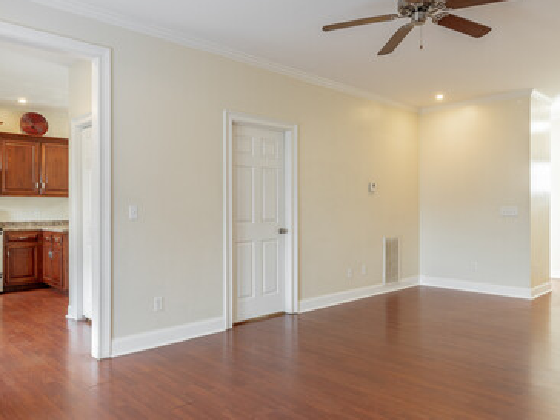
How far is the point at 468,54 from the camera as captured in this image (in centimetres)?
446

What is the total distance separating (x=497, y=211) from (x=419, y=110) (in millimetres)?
2029

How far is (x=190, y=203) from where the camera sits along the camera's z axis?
4.19 metres

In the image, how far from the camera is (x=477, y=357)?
3.62 metres

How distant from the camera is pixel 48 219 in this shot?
7.45 m

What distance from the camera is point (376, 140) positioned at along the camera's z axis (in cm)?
628

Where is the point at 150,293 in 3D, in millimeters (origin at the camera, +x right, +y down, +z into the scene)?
(-1140, 731, 3906)

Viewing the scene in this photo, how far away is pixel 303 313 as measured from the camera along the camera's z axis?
520cm

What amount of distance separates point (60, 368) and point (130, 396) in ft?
2.85

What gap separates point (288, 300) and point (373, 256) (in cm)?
165

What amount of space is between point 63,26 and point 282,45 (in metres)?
1.92

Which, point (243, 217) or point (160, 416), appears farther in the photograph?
point (243, 217)

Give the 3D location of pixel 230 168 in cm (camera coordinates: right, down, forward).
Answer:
(-50, -42, 448)

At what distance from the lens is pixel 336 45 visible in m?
4.27

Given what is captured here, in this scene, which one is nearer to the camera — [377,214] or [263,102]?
[263,102]

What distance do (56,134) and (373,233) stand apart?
543cm

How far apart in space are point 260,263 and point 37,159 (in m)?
4.39

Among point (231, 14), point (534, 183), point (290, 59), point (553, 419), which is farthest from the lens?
point (534, 183)

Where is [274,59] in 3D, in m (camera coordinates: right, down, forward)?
(-0.05, -1.62, 4.74)

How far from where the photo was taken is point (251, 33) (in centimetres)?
403

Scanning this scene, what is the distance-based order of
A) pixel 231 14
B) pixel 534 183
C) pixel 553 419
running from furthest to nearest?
pixel 534 183 → pixel 231 14 → pixel 553 419

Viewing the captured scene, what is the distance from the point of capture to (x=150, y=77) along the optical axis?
12.9 ft

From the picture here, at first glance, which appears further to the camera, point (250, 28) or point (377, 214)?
point (377, 214)
